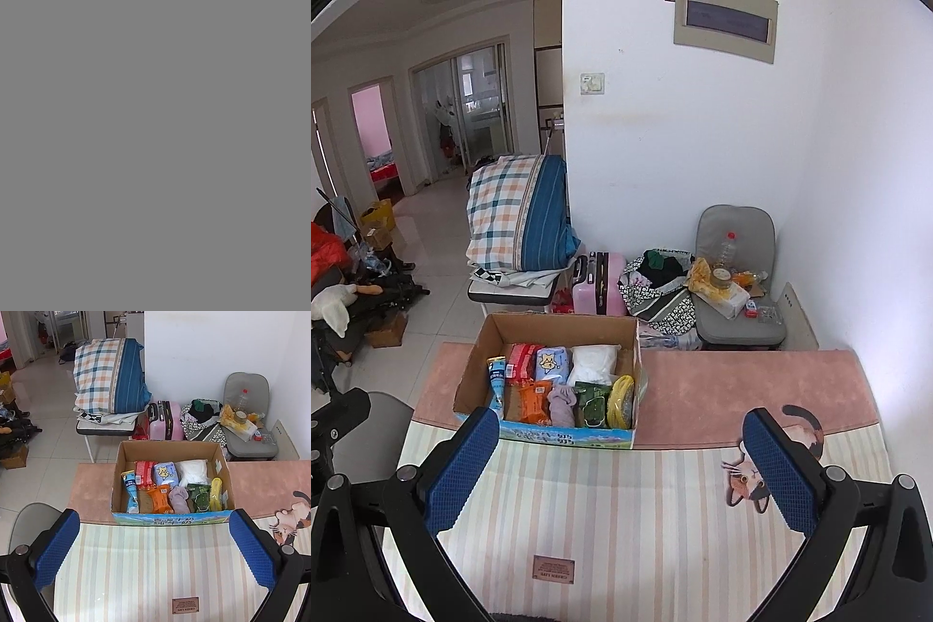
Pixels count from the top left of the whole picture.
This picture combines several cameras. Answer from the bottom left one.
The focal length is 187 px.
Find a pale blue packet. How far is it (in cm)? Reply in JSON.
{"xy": [165, 474], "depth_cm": 62.4}
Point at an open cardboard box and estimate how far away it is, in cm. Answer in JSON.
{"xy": [170, 451], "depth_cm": 64.3}
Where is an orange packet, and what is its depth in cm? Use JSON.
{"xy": [160, 498], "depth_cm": 55.3}
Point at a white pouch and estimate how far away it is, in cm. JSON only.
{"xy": [193, 471], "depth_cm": 59.3}
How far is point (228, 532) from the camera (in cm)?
52.3
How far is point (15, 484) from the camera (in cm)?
140.6
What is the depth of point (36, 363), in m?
3.26
